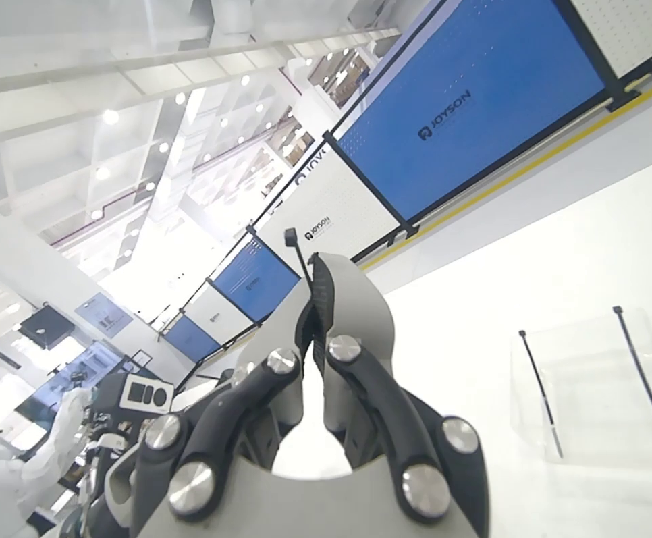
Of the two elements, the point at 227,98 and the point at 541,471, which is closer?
the point at 541,471

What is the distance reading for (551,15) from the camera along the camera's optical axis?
5.523 ft

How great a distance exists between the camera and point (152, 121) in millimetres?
6456

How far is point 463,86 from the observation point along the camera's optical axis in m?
2.00

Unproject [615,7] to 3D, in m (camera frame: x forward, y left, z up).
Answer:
(1.493, -1.357, 1.220)

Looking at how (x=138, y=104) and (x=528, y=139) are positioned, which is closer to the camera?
(x=528, y=139)

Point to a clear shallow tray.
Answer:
(520, 406)

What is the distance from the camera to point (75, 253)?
21.923 ft

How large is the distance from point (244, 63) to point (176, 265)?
4.84 metres

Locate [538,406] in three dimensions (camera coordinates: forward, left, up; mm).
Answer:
(265, -188, -122)

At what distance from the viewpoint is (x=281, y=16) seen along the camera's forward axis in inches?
300.31

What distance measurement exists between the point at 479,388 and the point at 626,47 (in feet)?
7.21

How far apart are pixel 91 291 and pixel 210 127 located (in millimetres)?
4571

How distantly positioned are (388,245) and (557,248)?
247.5 centimetres

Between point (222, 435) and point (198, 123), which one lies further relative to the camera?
point (198, 123)

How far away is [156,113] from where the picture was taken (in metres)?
6.38

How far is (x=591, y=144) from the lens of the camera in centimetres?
166.1

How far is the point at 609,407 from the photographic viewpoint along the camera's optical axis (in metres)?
0.23
